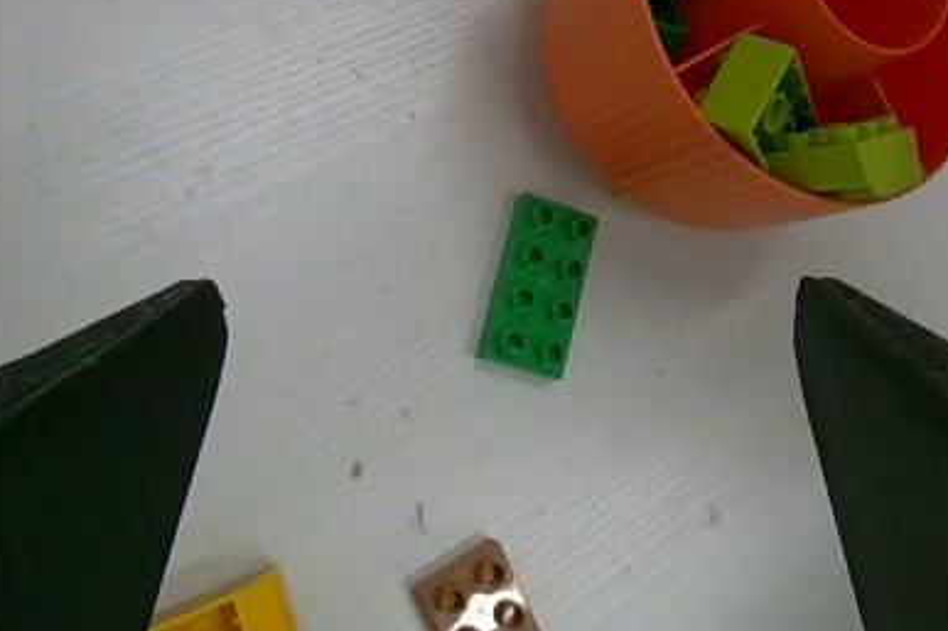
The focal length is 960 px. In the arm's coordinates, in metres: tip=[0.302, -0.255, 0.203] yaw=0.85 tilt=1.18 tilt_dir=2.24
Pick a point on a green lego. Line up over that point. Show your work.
Green lego: at (536, 303)
Spot straight below the gripper: (290, 378)
Offset right in the picture ~ 0.085 m
Offset up in the picture ~ 0.028 m
Picture right, in the arm's axes = (cos(yaw), sin(yaw)) = (cos(0.85), sin(0.85)) = (0.660, 0.751)
Picture up, in the arm's axes = (-sin(yaw), cos(yaw)) = (-0.751, 0.660)
Move = offset right * picture right + offset up * picture up = 0.085 * (0.660, 0.751) + 0.028 * (-0.751, 0.660) = (0.035, 0.082) m
Goal = tip + move = (0.302, -0.255) + (0.035, 0.082) = (0.337, -0.173) m
Length of the move = sqrt(0.035**2 + 0.082**2) = 0.089 m
Lined up before the move (within 0.02 m)? 0.089 >= 0.02, so no
